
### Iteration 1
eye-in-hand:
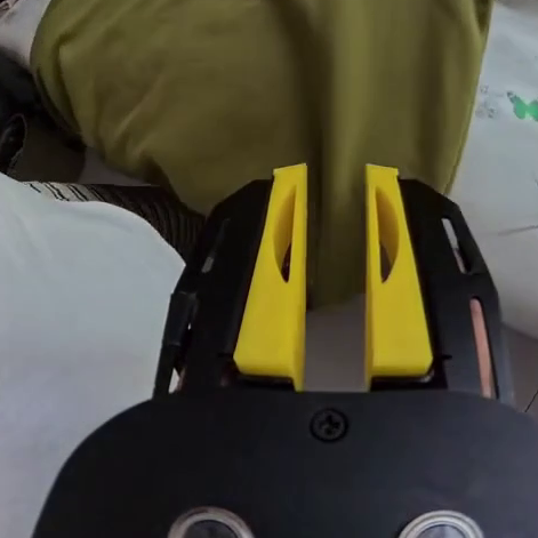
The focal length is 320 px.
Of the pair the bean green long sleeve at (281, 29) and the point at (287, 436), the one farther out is the bean green long sleeve at (281, 29).
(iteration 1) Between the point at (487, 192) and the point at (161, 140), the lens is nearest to the point at (487, 192).

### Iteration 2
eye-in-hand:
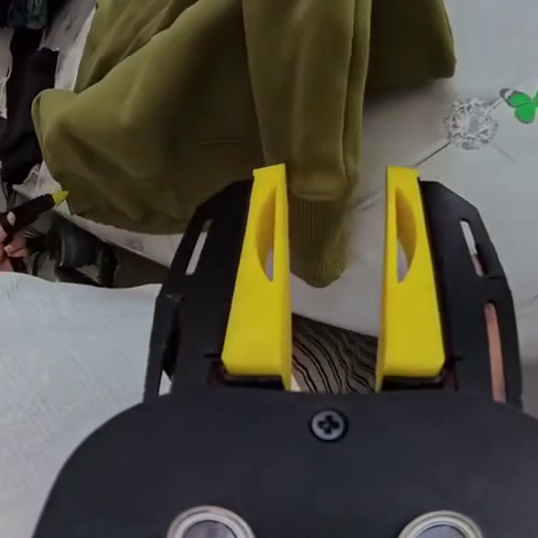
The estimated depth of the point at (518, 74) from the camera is 123 millimetres.
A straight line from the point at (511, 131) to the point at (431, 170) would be 54 millimetres long.

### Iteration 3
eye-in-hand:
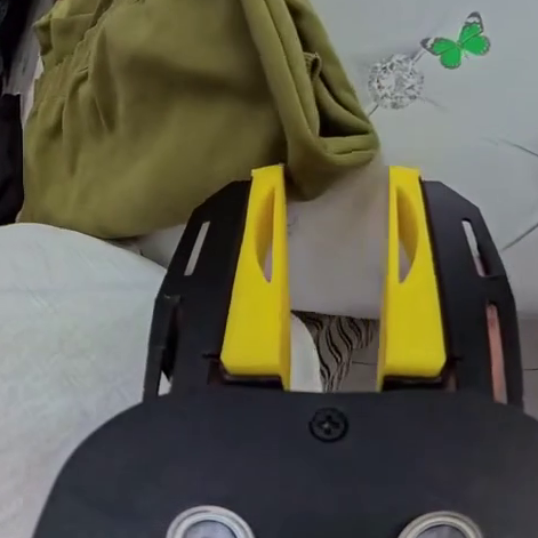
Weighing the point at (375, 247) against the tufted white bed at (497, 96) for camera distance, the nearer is the tufted white bed at (497, 96).
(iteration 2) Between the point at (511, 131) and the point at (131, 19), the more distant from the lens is the point at (131, 19).
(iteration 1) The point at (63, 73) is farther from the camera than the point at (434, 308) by 261 millimetres.
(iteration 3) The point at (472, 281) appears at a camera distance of 70 millimetres.
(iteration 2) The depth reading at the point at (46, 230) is 1368 millimetres.
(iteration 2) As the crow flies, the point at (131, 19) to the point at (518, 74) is 447 millimetres.
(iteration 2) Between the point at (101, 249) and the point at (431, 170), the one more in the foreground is the point at (431, 170).
